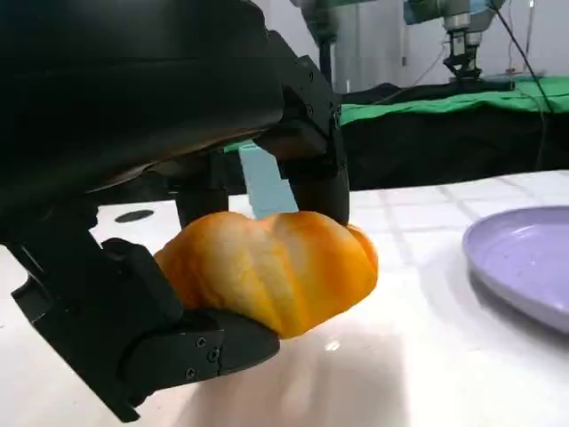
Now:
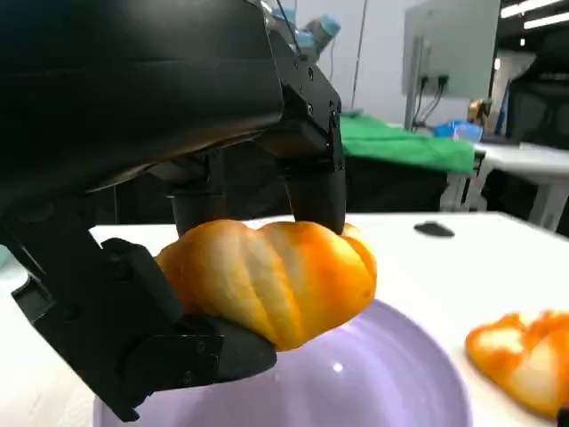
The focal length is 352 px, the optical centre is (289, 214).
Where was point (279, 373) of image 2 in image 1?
out of view
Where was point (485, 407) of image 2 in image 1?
out of view
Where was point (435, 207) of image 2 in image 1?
out of view
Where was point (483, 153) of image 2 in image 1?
out of view
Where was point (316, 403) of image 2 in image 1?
out of view
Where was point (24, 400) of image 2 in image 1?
[398, 286]
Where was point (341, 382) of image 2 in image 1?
out of view
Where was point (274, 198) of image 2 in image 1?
[473, 169]
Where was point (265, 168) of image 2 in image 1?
[462, 139]
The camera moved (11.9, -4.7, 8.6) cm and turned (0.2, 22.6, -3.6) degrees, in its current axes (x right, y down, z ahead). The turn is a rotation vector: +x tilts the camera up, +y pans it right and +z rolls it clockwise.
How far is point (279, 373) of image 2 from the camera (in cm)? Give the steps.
Same point in image 1: out of view, so can't triangulate
Depth by eye: about 22.8 cm
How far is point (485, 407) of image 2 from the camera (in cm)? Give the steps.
Same point in image 1: out of view, so can't triangulate
Depth by eye: about 21.5 cm
